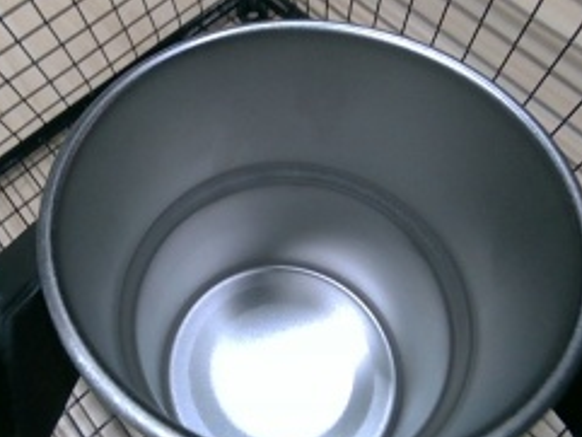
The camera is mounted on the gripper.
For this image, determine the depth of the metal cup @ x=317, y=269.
11.8 cm
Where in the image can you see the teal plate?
I can't find the teal plate in this picture.
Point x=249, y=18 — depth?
24.7 cm
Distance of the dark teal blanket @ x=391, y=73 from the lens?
I can't see the dark teal blanket here.
